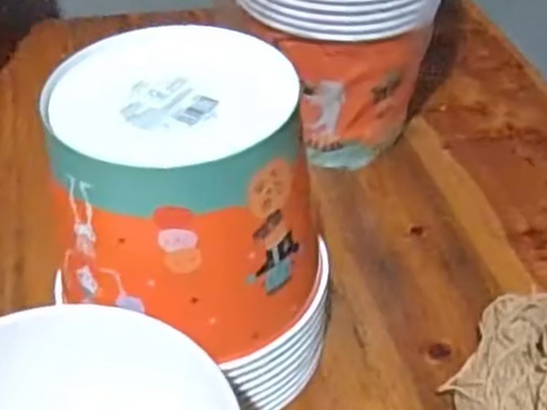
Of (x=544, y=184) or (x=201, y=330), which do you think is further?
(x=544, y=184)

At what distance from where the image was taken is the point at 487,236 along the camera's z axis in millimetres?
590

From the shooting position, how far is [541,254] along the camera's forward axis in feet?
1.91

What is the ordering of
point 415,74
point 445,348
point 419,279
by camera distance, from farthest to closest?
point 415,74 > point 419,279 > point 445,348

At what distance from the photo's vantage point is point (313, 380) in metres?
0.50

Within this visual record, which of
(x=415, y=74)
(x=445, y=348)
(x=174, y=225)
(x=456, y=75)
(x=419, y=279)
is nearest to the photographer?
(x=174, y=225)

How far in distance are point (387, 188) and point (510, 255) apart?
12.0 centimetres

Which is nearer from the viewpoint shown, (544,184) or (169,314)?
(169,314)

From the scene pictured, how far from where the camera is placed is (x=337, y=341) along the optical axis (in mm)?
519

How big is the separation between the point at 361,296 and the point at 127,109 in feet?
0.78

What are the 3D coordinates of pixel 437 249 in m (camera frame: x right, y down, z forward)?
(0.127, 0.035, 0.583)

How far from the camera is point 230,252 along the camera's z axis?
1.262 feet

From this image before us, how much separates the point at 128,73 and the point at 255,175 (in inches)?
4.12

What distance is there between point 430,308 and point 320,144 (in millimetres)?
178

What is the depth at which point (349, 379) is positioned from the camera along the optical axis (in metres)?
0.50

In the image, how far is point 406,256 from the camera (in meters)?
0.58

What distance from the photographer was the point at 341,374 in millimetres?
500

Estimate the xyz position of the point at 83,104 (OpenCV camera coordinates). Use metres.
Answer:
(-0.098, -0.052, 0.398)

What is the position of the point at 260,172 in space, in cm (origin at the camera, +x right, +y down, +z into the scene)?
(-0.6, -1.6, 37.2)

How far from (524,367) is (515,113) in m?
0.33

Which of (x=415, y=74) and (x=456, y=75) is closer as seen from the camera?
(x=415, y=74)

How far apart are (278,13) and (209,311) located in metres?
0.26

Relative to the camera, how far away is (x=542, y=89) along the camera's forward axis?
0.73 meters
